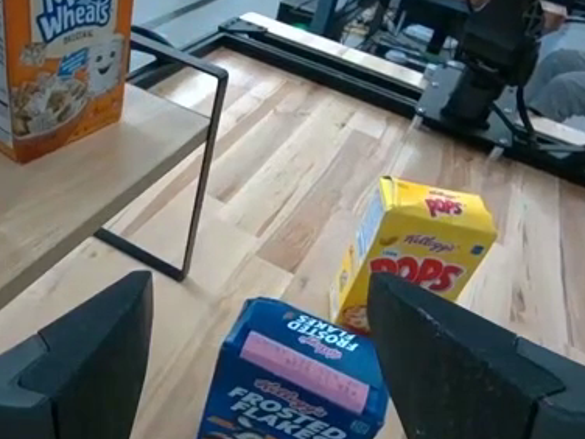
Q1. depth from camera for the yellow box at <420, 252>
[A] 24in
[B] 14in
[C] 8in
[D] 43in
A1. [B] 14in

Q2. Distance to the spot at pixel <302, 8> exceeds distance to the spot at pixel <178, 424> by how much?
[A] 145in
[B] 74in
[C] 38in
[D] 19in
A2. [B] 74in

Q3. If I'm looking through this camera, how far away is the blue box at <288, 393>?
[A] 16in
[B] 9in
A3. [B] 9in

Q4. Identify whichever of the spot at pixel <553, 238> and the spot at pixel <136, 374> lies farther from the camera.
[A] the spot at pixel <553, 238>
[B] the spot at pixel <136, 374>
A4. [A] the spot at pixel <553, 238>

